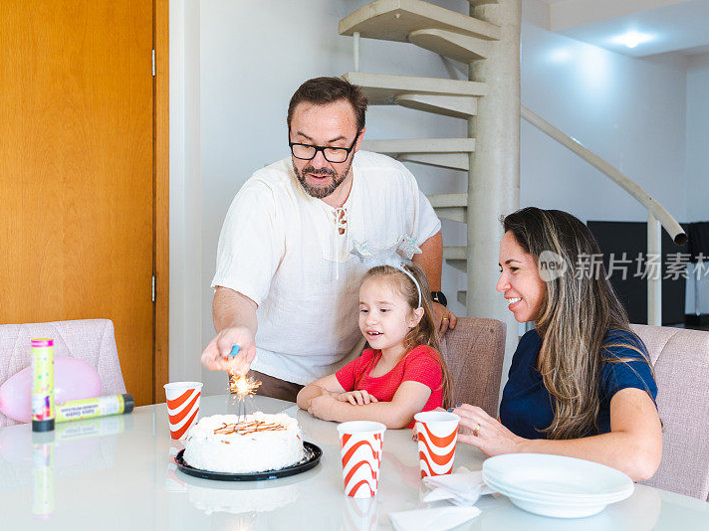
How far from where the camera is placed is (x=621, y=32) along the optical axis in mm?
5179

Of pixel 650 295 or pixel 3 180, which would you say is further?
pixel 650 295

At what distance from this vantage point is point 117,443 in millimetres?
1452

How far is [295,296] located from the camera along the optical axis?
2.09 metres

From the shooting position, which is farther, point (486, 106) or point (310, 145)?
point (486, 106)

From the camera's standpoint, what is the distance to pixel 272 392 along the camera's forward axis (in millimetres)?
2145

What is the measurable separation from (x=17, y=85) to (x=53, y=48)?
0.69 feet

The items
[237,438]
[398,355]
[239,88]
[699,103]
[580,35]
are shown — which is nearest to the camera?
[237,438]

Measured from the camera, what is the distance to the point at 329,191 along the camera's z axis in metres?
2.02

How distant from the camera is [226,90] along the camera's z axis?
10.2ft

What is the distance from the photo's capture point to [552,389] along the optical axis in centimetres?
146

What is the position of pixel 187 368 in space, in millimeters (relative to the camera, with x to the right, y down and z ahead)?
(-709, 438, 3067)

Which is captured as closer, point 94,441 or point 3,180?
point 94,441

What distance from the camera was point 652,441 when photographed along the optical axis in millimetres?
1223

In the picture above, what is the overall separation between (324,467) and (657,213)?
10.4 feet

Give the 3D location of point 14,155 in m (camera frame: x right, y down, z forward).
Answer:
(-1.26, -0.41, 2.67)

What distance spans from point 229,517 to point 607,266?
194 inches

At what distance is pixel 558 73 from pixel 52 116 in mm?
3662

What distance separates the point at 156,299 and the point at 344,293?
4.13 feet

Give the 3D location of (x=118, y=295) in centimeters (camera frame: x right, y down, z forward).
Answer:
(-98, 13, 298)

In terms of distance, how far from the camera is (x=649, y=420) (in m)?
1.25

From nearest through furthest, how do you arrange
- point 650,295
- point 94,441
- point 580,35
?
1. point 94,441
2. point 650,295
3. point 580,35

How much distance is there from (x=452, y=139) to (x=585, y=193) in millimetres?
2228
